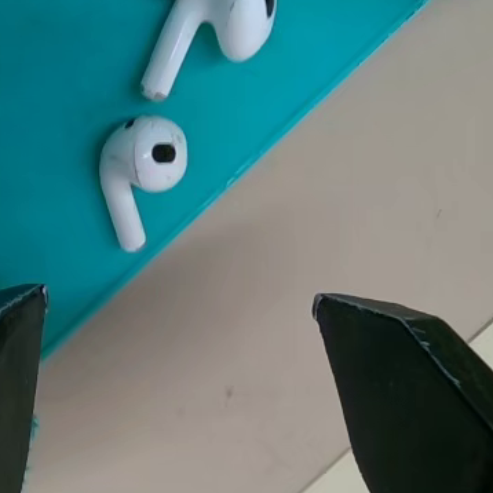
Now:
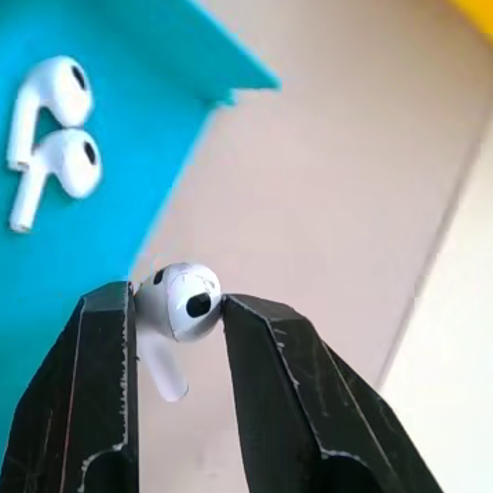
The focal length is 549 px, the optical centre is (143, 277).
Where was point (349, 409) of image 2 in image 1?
on the gripper
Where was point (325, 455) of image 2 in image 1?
on the gripper
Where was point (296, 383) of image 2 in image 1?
on the gripper
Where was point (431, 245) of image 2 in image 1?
out of view
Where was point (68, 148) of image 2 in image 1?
out of view
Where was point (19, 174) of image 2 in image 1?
out of view
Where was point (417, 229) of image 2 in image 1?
out of view
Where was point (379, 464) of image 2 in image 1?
on the gripper
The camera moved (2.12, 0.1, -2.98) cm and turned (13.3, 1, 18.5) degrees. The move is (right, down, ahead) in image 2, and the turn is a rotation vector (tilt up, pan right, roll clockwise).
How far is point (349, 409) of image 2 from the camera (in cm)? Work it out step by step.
Match in image 1: it moves with the camera, so can't triangulate
Depth ≈ 6.7 cm
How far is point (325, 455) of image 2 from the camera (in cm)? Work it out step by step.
Match in image 1: it moves with the camera, so can't triangulate
Depth ≈ 6.1 cm
